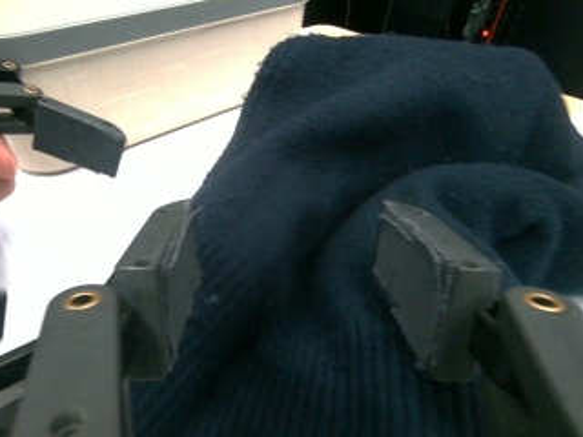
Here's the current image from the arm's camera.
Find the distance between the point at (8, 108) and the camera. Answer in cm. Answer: 15.9cm
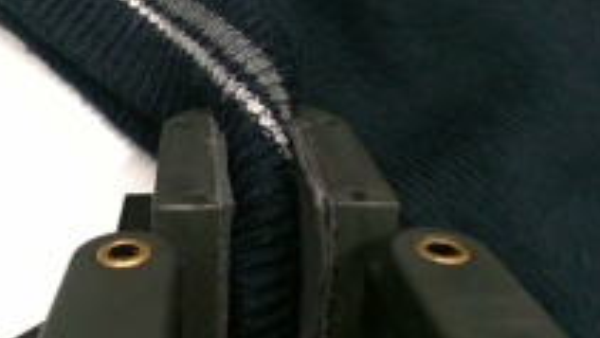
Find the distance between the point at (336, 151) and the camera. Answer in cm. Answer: 9.8cm
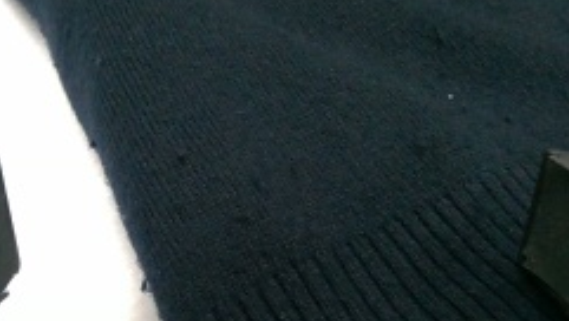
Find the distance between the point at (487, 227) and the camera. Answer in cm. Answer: 9.6cm
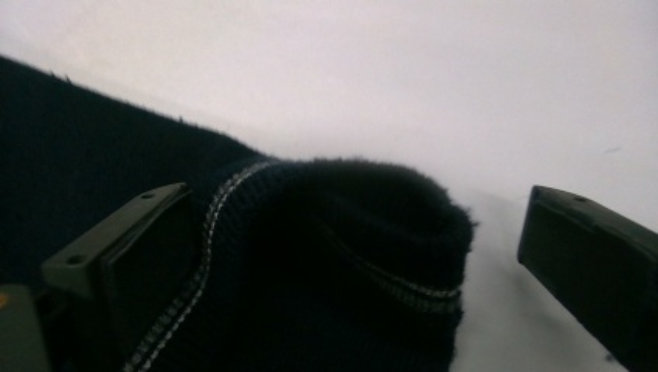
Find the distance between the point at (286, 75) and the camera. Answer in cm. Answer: 15.3cm
